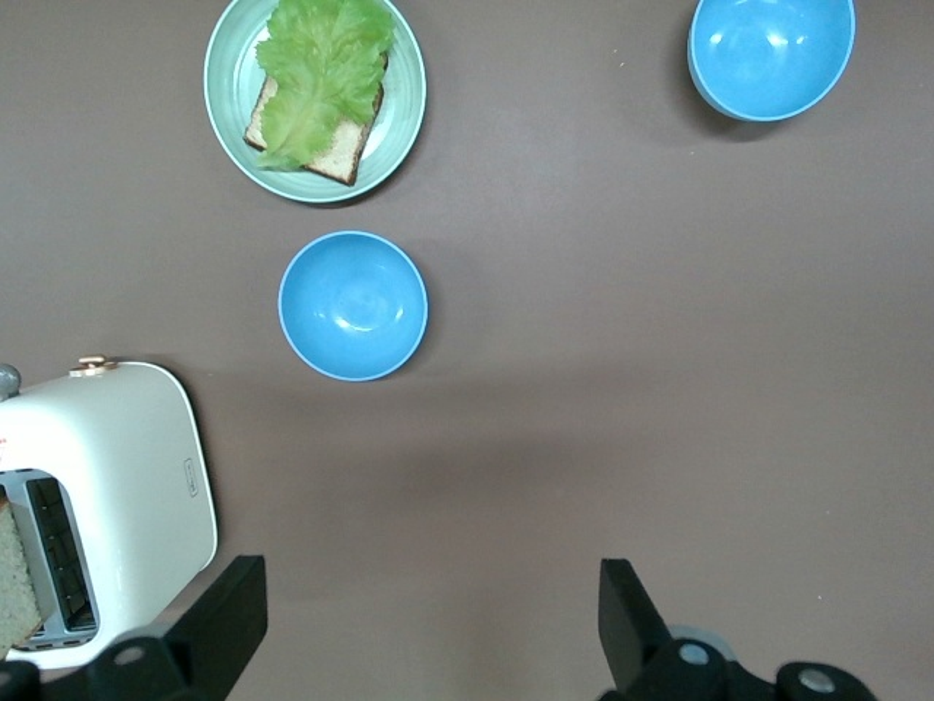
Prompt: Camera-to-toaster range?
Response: 434 millimetres

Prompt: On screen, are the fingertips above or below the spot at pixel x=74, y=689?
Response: above

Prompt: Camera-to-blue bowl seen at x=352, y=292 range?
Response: 548 millimetres

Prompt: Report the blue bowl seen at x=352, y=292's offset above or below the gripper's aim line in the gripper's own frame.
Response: up 90 millimetres

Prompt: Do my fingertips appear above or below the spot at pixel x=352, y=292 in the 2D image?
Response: below

